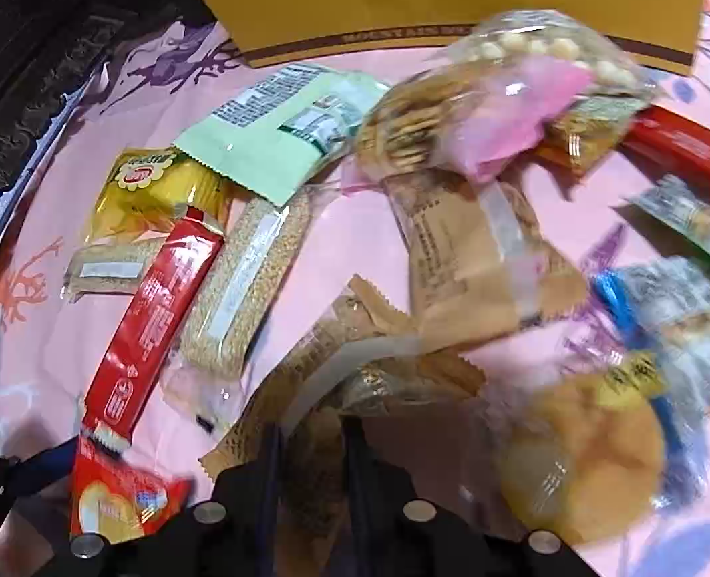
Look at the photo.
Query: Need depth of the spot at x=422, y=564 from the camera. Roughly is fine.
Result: Around 0.06 metres
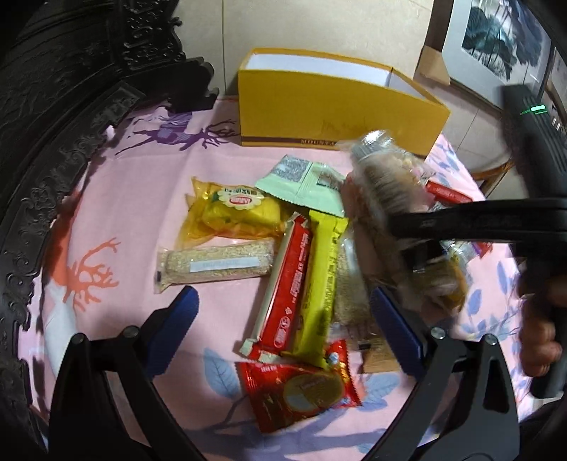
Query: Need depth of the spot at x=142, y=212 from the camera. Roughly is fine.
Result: Around 0.23 metres
